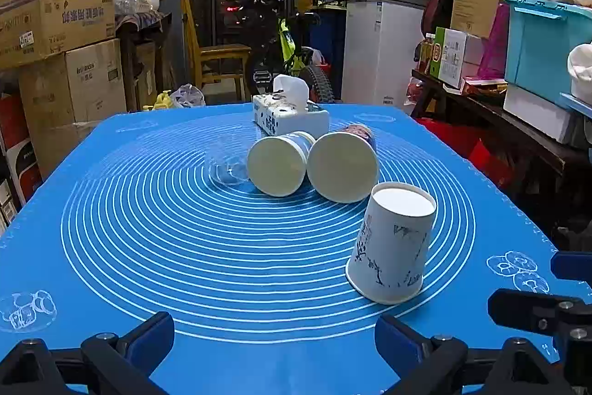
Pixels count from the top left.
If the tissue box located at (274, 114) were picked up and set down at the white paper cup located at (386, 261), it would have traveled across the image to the right.
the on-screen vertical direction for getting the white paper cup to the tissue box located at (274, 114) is up
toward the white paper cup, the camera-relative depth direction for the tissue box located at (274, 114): closer
